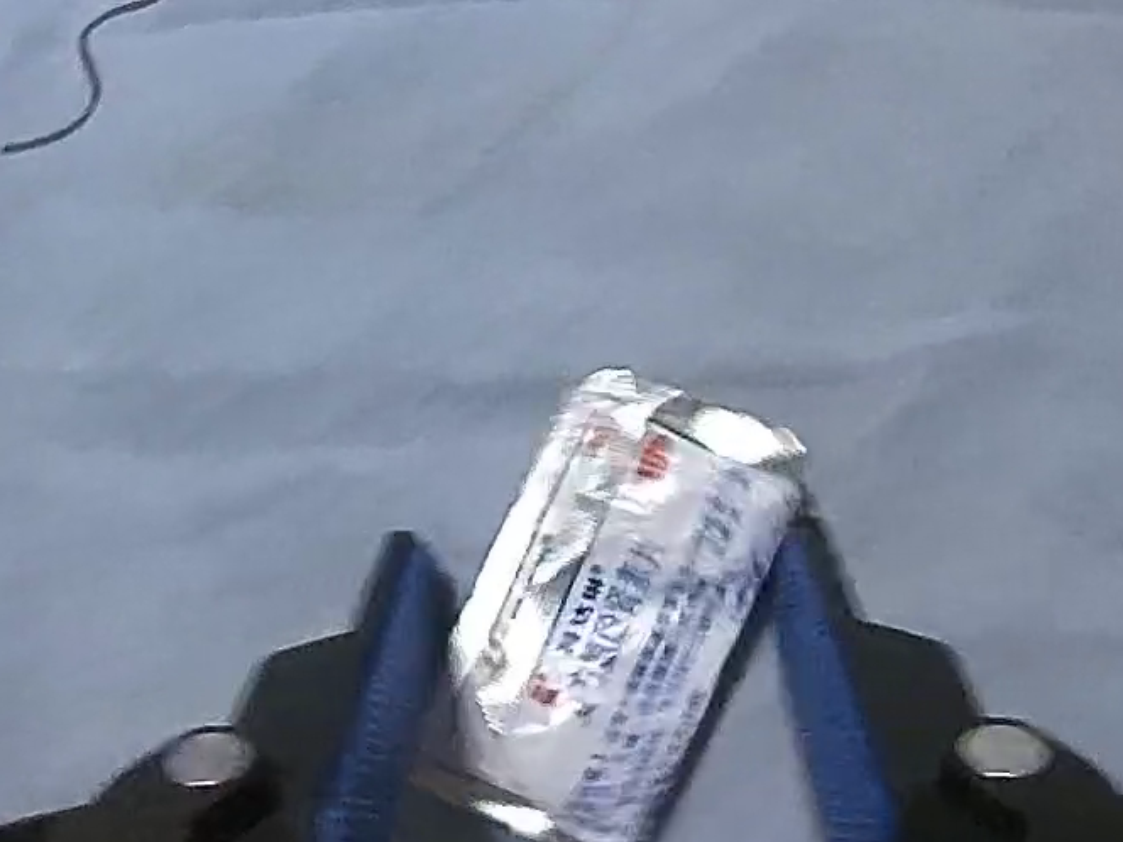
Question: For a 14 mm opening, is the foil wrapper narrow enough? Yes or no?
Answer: No

